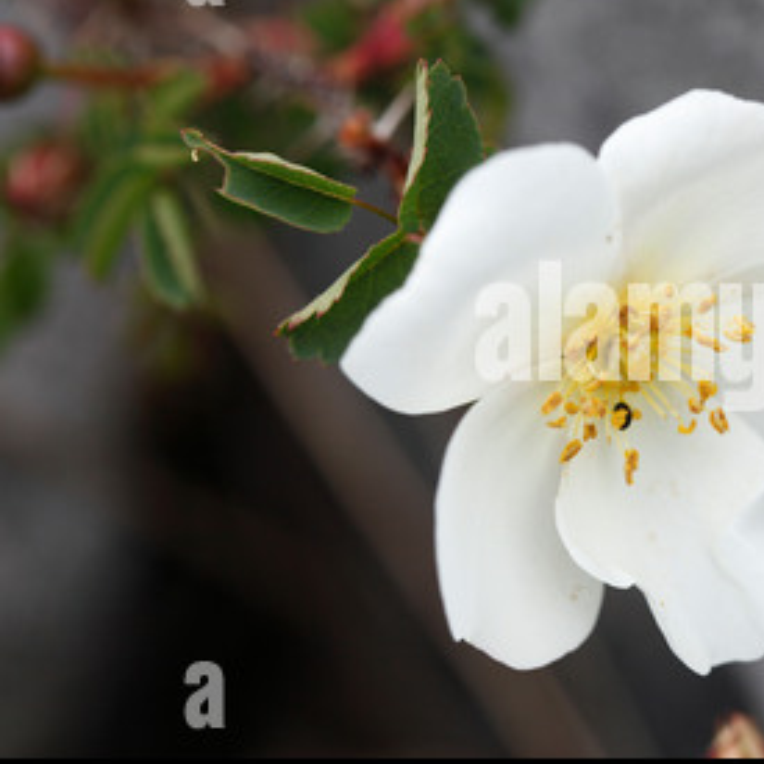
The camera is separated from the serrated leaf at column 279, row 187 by 14.4 centimetres.
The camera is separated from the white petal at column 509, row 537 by 14.4 centimetres.
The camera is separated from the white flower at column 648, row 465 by 14.9 centimetres.
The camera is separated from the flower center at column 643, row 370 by 14.6 centimetres.
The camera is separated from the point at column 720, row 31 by 21.0 centimetres.
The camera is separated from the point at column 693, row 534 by 14.6 centimetres.
